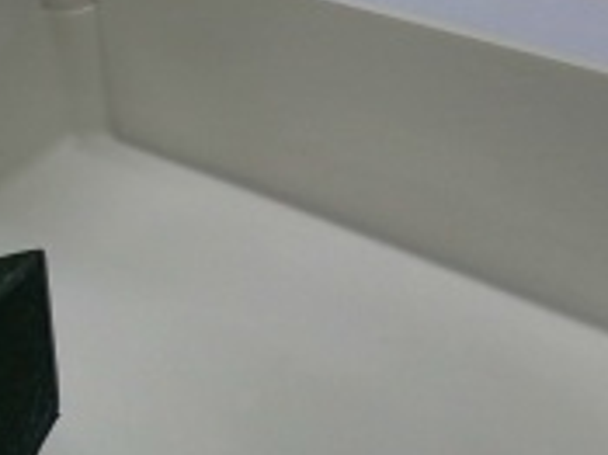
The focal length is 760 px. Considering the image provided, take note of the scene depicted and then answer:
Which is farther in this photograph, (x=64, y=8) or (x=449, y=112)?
(x=64, y=8)

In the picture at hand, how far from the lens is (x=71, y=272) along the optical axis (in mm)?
255

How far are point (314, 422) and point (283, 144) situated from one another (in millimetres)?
102

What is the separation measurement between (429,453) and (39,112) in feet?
0.633

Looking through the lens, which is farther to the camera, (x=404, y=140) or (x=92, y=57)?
(x=92, y=57)

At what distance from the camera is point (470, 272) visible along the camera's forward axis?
0.253 metres

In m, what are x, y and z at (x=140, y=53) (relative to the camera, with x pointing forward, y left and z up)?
(0.282, 0.061, 0.065)

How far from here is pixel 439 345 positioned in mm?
232

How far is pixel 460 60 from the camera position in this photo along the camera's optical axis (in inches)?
8.65

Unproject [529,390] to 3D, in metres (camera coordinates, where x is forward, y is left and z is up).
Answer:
(0.219, -0.066, -0.048)

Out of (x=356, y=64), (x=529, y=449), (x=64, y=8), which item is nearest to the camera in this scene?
(x=529, y=449)

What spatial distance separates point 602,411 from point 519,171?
0.073m

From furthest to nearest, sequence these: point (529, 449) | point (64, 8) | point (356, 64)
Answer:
point (64, 8), point (356, 64), point (529, 449)

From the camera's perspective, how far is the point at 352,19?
0.756ft

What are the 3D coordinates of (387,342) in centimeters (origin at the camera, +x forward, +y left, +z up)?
(23.3, -2.6, -3.6)

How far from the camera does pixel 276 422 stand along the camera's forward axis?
21.2cm

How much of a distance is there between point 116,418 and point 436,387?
93mm

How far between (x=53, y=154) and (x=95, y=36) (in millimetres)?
50

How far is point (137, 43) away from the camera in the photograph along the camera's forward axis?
28.1cm

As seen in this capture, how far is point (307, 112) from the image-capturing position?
25.6 cm

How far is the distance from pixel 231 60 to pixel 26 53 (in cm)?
7.9

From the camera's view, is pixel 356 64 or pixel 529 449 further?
pixel 356 64

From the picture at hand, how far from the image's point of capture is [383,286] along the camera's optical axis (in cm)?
25.1
